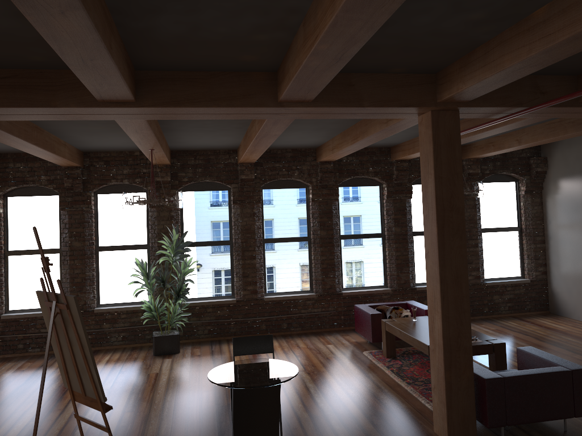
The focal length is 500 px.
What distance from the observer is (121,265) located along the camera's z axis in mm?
8889

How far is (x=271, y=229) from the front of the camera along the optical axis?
942 centimetres

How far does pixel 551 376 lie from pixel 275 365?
103 inches

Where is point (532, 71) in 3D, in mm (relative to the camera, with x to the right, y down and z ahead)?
(1752, -898, 3656)

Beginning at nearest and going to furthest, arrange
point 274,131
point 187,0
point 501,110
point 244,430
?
1. point 187,0
2. point 244,430
3. point 501,110
4. point 274,131

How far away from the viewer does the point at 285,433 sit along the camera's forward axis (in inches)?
196

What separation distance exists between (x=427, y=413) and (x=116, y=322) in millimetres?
5565

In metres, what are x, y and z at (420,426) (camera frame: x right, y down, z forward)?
(1.28, 2.31, 5.00)

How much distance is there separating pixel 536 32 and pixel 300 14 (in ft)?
4.97

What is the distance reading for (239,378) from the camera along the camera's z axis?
12.6ft

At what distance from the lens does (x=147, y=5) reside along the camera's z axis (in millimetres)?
2907

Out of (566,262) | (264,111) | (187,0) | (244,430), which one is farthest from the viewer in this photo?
(566,262)

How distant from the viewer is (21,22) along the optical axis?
309 cm

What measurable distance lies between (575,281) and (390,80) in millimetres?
7078

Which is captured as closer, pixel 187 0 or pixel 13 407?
pixel 187 0

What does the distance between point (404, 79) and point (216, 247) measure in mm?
5591

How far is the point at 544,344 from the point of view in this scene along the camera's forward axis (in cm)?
778

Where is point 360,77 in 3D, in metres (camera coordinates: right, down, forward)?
(0.61, -1.04, 4.48)

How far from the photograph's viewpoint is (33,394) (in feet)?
21.0

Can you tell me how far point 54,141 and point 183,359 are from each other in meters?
3.74

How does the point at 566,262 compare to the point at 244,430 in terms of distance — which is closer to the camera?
the point at 244,430

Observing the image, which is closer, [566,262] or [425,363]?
[425,363]

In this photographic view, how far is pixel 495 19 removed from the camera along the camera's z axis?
3.34m
